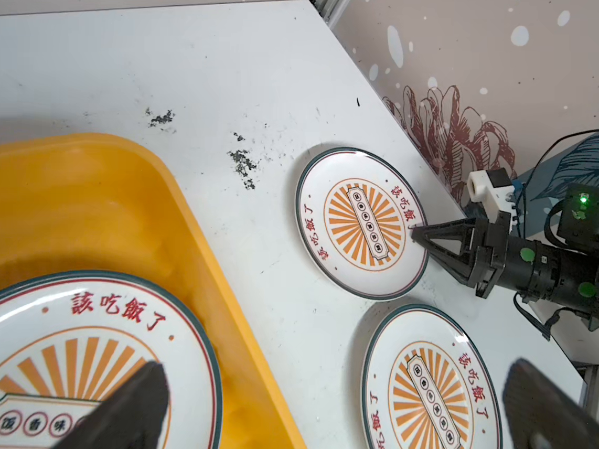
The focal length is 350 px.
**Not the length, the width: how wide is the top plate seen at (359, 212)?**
About 186mm

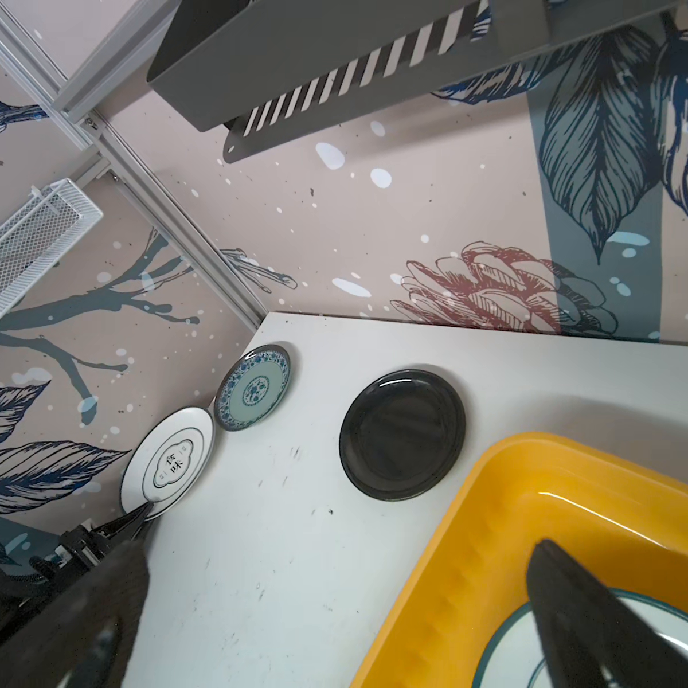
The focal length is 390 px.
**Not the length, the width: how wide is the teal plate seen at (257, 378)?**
About 153mm

